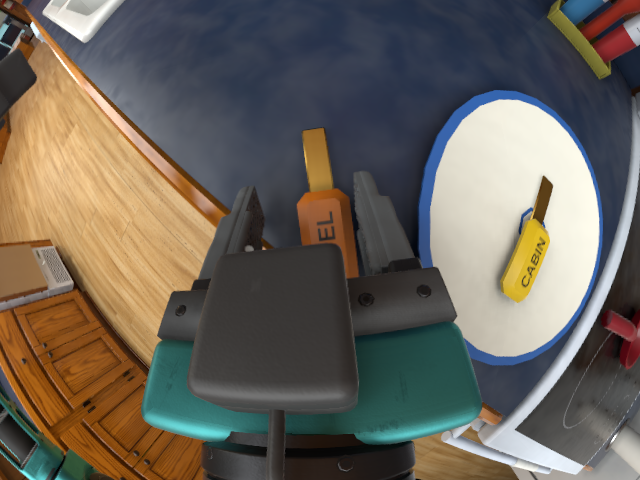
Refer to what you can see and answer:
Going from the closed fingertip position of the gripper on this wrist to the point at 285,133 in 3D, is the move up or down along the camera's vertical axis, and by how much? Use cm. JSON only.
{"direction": "up", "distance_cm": 5.4}

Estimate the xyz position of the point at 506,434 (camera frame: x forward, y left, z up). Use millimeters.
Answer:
(178, -237, -247)

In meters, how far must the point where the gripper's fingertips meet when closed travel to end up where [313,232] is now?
0.02

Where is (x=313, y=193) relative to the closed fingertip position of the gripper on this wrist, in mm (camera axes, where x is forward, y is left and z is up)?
(10, -4, 4)

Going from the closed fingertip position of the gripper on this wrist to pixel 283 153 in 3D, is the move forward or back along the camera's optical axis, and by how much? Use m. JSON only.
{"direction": "forward", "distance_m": 0.022}

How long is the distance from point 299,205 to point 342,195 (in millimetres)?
30

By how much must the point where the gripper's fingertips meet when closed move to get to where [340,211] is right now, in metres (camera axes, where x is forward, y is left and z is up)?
(0.005, -0.022, -0.009)

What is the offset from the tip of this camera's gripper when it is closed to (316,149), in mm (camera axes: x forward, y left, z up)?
(17, -6, 39)

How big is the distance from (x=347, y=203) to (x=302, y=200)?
31mm

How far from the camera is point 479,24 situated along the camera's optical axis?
156mm

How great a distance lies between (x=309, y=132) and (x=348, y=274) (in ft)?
0.35

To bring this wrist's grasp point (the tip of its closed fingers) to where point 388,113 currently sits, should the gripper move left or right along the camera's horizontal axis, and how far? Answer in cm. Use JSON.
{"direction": "right", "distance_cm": 6.2}

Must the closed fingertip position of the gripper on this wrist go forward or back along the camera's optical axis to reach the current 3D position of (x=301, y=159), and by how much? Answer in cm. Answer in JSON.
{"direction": "forward", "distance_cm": 2.1}

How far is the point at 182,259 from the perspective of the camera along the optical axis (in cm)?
113.6

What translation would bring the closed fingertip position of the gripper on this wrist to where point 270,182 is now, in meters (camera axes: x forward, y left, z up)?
(0.024, 0.028, 0.015)

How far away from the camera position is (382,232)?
102 mm

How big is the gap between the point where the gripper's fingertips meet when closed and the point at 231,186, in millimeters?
67

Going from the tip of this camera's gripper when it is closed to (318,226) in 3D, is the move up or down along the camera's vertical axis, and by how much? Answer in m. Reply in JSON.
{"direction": "down", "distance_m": 0.019}

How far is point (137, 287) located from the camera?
116.6 centimetres

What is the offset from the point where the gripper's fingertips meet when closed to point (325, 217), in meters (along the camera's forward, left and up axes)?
(0.005, -0.012, -0.013)
